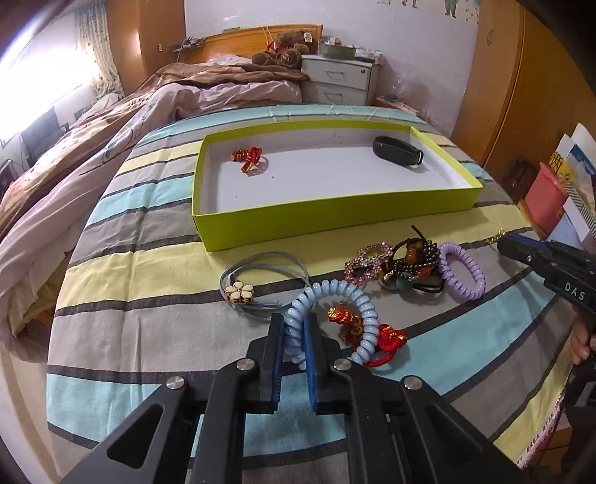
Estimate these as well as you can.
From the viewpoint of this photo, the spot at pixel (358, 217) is 16.7 cm away.
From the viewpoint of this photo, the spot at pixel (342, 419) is 9.6 cm away.
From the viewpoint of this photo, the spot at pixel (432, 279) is 14.4 cm away.
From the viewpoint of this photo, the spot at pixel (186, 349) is 11.7 cm away.
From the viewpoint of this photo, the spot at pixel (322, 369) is 7.5 cm away.
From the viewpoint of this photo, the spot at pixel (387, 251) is 15.0 cm away.
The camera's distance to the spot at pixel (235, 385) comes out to 6.5 cm.
